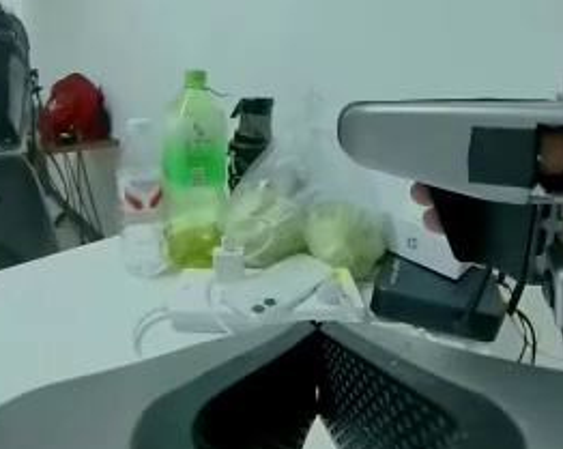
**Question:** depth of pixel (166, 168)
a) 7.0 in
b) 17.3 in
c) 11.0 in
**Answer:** b

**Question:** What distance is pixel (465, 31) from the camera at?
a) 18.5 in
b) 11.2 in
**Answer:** a

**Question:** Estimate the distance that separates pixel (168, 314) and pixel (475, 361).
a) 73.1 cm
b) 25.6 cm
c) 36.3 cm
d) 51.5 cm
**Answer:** c

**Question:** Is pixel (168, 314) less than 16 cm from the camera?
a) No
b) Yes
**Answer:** a

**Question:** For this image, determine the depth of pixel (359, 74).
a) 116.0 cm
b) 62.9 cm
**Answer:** b

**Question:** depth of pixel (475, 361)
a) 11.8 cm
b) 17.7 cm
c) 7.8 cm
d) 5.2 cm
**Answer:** c

